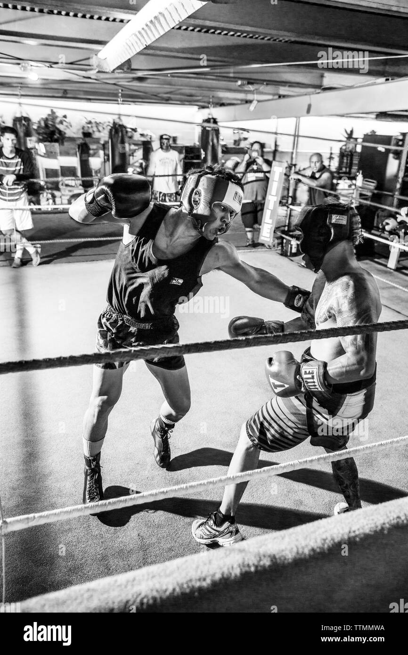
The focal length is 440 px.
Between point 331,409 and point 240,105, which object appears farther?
point 240,105

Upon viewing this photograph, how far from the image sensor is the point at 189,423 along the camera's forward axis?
2465 millimetres

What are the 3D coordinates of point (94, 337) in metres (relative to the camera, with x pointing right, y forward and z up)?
(-0.85, 3.42, -0.08)

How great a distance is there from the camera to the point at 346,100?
5.20 metres

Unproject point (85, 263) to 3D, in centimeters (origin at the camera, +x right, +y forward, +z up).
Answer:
(-147, 541, 79)

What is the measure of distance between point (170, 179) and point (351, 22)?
12.5ft

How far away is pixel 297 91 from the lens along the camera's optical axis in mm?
8062

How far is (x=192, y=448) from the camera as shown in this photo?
2248 mm

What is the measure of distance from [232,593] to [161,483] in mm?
1219

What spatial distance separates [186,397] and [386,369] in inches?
71.6

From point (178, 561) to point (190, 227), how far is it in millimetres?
1257

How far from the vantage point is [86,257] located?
5676mm

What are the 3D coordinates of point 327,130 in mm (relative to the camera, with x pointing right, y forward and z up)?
(3740, 13328, 5986)

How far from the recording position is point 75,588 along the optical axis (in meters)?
0.78

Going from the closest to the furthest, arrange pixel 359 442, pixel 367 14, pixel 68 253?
pixel 359 442
pixel 367 14
pixel 68 253

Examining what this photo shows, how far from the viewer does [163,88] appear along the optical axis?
795 centimetres

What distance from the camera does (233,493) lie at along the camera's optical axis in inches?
63.6

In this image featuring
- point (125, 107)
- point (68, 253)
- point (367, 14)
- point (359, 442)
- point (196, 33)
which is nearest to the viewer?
point (359, 442)

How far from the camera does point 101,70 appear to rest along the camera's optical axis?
14.3ft

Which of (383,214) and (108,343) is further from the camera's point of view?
(383,214)

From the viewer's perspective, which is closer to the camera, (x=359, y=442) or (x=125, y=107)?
(x=359, y=442)

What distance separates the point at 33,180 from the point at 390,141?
572cm

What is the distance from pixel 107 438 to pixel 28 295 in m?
2.46
